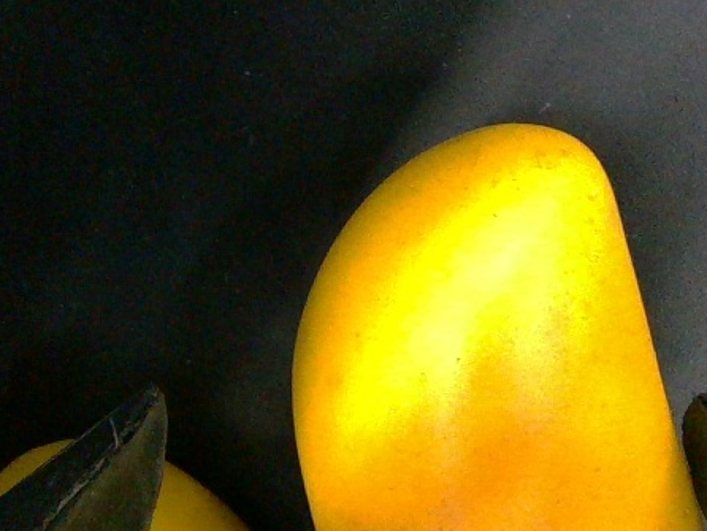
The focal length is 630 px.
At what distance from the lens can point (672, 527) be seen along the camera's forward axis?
8.5 cm

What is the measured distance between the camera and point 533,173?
0.086m

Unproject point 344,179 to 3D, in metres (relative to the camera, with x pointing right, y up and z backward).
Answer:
(-0.002, 0.018, -0.130)

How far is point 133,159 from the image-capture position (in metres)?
0.141

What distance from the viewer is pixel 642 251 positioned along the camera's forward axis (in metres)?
0.116

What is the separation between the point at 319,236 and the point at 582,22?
2.56 inches

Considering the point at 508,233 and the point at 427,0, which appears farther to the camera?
the point at 427,0

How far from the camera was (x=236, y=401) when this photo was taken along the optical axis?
145 millimetres

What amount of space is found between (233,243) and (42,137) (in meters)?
0.051

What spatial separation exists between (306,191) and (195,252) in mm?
29

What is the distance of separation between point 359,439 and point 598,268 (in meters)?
0.041

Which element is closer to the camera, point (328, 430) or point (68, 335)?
point (328, 430)

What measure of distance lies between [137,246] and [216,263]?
1.9 centimetres

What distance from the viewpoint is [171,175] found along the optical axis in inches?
5.49

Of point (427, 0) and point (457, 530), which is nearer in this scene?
point (457, 530)

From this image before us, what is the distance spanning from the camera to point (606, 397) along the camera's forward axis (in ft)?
0.274

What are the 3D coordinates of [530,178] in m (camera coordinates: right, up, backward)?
(0.024, 0.012, -0.086)

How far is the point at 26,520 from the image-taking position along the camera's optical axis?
0.231ft

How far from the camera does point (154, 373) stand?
0.487 feet

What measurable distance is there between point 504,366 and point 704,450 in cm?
3.9

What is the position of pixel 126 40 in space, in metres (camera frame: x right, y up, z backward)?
(-0.049, 0.048, -0.136)
